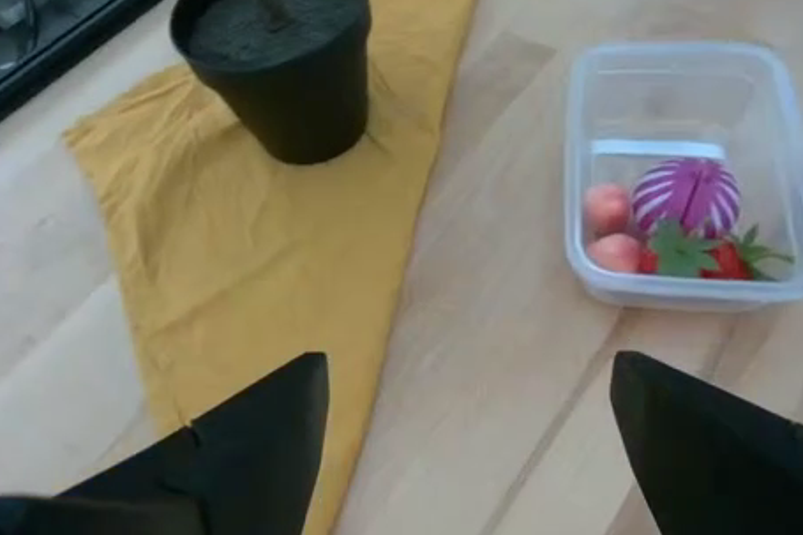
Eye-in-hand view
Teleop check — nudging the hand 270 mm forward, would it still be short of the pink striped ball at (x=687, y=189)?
No.
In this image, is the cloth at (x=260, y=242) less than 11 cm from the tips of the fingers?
No.
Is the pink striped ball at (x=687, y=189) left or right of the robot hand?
Right.
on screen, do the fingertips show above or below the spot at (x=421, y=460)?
Above.
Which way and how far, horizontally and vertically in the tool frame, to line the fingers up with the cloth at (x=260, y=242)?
Left: 115 mm and down: 45 mm.
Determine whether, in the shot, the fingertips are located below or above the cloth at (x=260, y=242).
Below.
